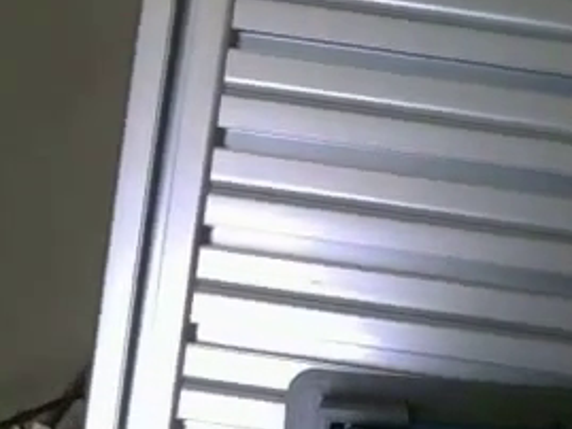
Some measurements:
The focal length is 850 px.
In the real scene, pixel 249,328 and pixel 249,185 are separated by 5.9 cm, point to point.
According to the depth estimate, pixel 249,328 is 34.7 cm from the camera.
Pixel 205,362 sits 34.6 cm from the camera.
